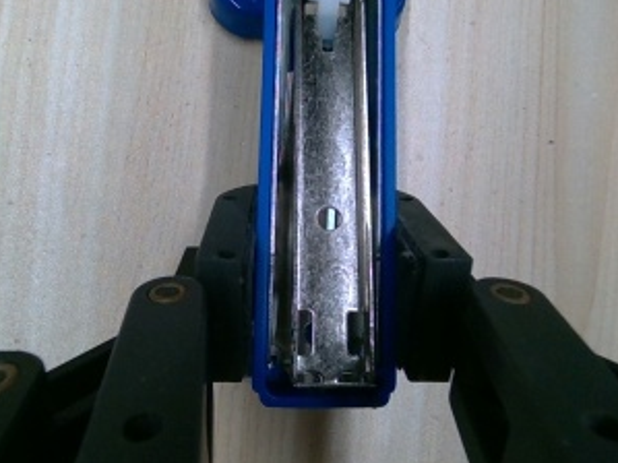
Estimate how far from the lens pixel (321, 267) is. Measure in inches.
3.1
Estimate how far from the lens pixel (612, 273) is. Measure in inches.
4.9
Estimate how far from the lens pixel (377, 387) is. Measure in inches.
3.0
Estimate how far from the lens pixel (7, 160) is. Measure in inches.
4.1
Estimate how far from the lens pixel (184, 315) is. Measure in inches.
2.5
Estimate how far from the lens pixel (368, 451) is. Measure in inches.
4.4
